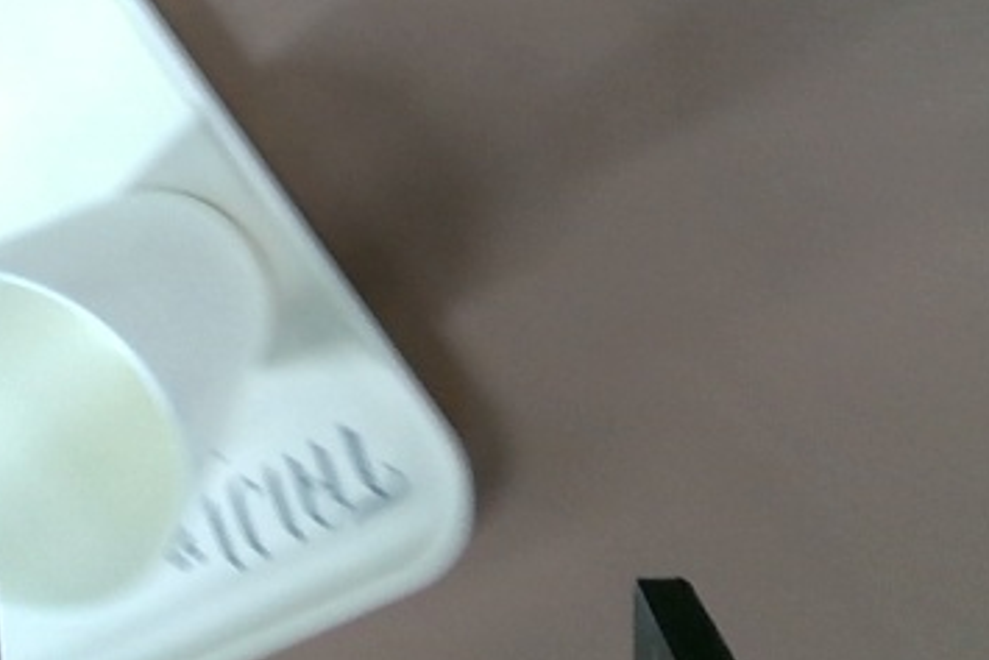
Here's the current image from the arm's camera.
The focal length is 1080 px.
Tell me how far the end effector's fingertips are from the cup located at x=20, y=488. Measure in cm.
Roughly 8.0 cm.
